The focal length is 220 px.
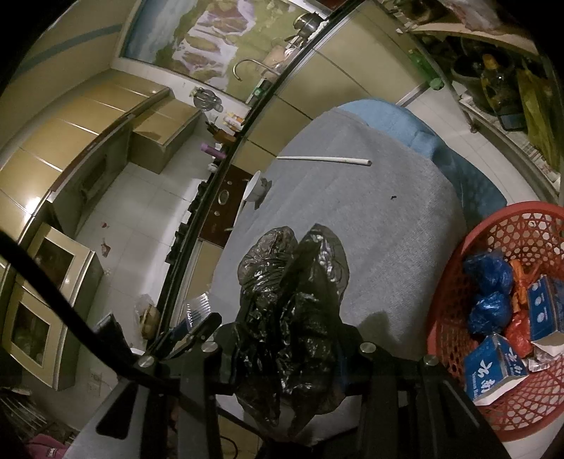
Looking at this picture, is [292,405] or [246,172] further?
[246,172]

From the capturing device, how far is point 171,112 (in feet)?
4.86

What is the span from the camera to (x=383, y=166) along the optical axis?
267 millimetres

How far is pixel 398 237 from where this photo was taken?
20.9 cm

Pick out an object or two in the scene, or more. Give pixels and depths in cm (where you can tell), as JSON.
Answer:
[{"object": "crumpled black plastic bag", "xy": [295, 310], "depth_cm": 8.9}, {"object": "red mesh basket", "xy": [458, 268]}]

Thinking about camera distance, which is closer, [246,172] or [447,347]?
[447,347]

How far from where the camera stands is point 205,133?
1.92m

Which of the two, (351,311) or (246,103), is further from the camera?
(246,103)

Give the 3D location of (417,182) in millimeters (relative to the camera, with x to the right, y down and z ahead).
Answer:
(147, -74, 200)

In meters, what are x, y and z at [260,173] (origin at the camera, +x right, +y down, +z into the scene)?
(-0.083, -0.250, 0.685)

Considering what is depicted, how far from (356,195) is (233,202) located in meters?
0.94

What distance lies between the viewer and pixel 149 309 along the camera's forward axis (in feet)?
3.16

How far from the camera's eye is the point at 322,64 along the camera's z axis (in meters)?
0.96

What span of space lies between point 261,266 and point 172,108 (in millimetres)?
2190

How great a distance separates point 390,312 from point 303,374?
0.14m

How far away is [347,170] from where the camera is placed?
0.35 metres

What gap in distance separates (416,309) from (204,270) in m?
0.86

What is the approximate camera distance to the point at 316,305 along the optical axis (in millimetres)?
90
